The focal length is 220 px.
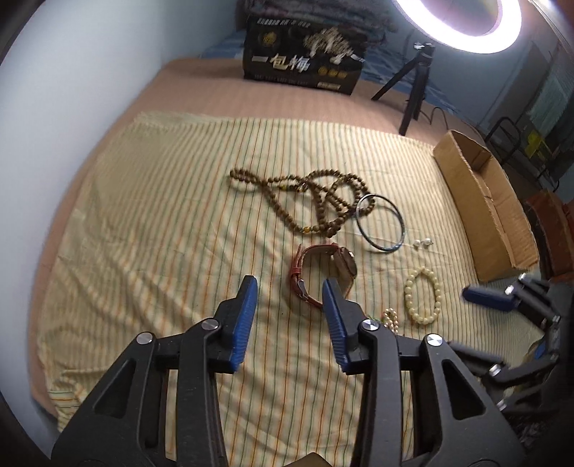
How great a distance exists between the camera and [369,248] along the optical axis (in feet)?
0.721

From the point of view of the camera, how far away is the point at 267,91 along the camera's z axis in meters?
0.356

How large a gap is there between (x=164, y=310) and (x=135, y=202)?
125mm

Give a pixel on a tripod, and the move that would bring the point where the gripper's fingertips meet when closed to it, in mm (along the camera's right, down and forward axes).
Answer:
[415, 91], offset (240, -288, 175)

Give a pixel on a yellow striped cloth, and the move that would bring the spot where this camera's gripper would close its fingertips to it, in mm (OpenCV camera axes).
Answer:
(161,222), offset (-128, -39, 69)

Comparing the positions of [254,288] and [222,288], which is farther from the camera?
[222,288]

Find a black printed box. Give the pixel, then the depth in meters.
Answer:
(305, 61), 0.339 meters

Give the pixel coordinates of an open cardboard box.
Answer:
(484, 204)

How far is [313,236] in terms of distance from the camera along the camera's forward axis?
217 millimetres

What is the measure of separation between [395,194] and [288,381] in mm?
247

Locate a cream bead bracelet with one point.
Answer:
(422, 296)

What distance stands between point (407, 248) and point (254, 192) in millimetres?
183

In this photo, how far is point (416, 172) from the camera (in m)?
0.296

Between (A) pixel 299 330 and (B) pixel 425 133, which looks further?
(B) pixel 425 133

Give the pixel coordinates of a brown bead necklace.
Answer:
(311, 204)

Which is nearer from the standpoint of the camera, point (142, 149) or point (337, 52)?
point (142, 149)

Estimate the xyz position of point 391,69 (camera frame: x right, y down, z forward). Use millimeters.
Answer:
(424, -644, 662)

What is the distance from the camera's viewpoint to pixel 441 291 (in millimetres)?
204

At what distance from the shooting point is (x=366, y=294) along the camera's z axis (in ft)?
0.646

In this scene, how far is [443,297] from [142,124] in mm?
478

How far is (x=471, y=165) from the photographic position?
1.098ft

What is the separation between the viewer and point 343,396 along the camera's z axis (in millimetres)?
147

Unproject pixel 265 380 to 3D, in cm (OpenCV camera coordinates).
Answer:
(-1.8, 12.5, 14.7)
